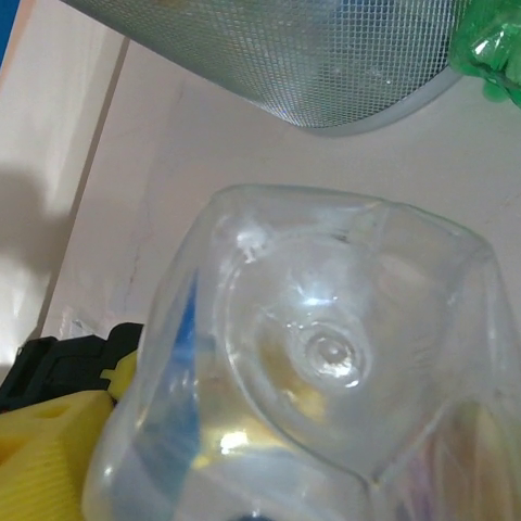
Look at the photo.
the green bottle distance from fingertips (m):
0.190
